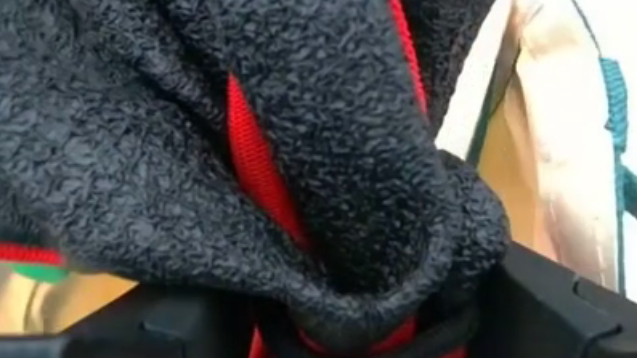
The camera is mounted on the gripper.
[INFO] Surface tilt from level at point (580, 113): 35°
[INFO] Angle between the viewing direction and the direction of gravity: 31°
